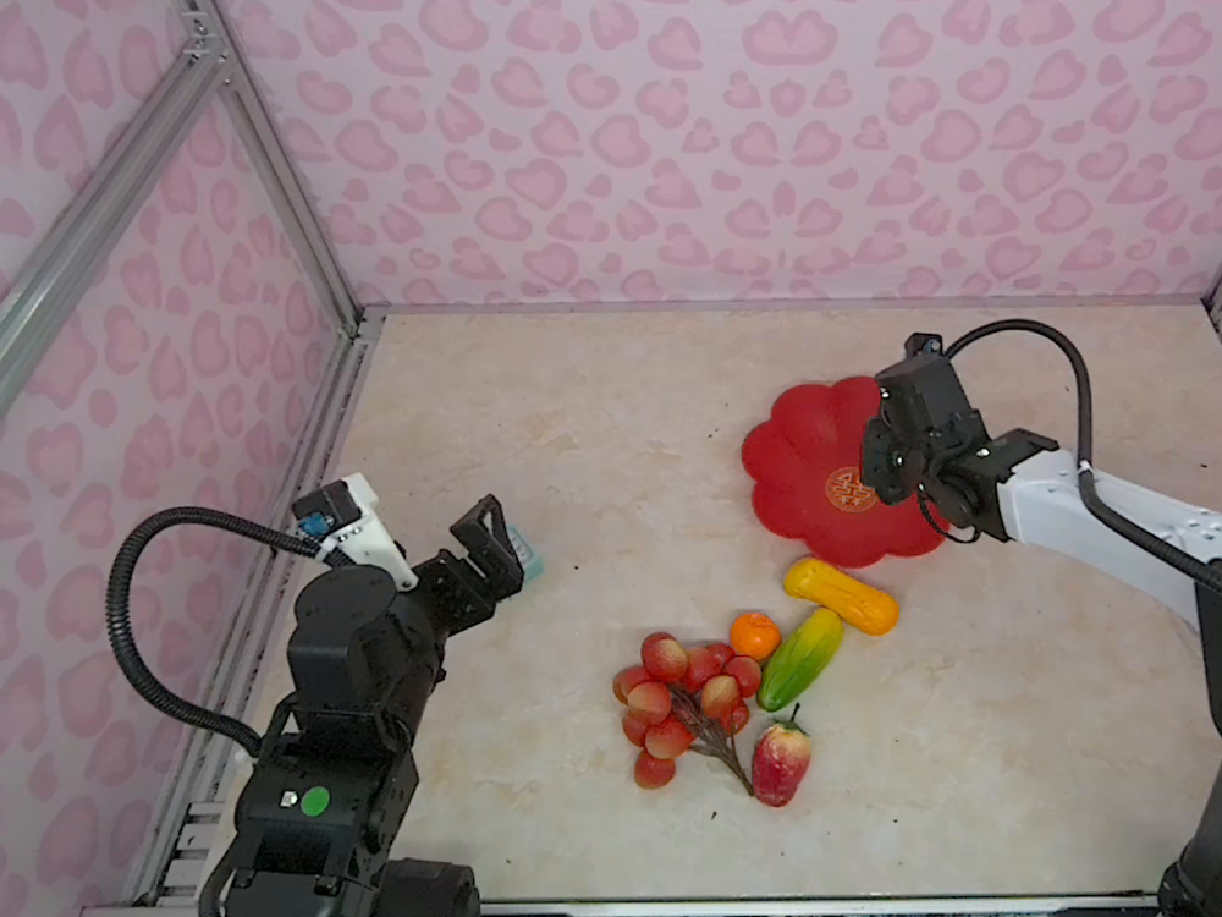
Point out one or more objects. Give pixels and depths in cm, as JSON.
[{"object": "red fake grape bunch", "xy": [687, 697], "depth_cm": 85.6}, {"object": "small fake orange", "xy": [754, 635], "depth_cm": 89.1}]
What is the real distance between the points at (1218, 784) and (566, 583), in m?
0.630
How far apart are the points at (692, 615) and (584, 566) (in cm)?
13.3
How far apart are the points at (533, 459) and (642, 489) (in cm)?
13.9
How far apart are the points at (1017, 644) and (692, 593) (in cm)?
33.8
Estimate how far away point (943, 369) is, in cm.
73.4
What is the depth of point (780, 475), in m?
1.051
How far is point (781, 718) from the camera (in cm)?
85.2
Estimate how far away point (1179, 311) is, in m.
1.246
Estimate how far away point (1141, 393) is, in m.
1.147
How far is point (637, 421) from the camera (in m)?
1.121
